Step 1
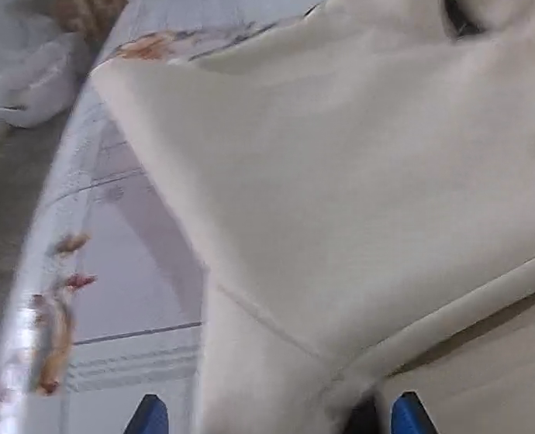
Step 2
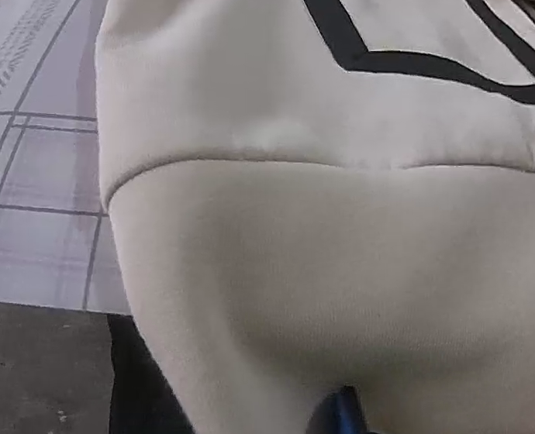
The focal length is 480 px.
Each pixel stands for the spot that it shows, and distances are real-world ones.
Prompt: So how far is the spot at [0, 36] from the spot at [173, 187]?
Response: 11.9 centimetres

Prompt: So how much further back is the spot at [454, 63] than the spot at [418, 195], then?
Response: 5.9 centimetres

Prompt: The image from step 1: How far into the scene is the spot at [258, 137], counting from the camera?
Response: 21.9 centimetres

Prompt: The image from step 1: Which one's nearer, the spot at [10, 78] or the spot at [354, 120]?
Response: the spot at [354, 120]

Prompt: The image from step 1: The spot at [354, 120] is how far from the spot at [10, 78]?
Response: 146.8 centimetres

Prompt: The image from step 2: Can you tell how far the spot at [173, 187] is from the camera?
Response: 10.7 centimetres

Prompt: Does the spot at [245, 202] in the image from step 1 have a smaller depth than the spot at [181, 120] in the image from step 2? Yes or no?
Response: no

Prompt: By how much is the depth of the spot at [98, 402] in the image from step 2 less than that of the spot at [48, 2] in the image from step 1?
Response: 111.5 centimetres

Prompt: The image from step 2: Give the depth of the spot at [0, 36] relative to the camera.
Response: 15.8 centimetres

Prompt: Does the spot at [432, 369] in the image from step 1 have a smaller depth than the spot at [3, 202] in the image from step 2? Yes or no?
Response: no

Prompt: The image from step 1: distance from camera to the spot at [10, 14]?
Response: 148.0 centimetres

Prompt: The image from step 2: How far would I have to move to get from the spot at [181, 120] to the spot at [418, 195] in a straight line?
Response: 6.5 centimetres

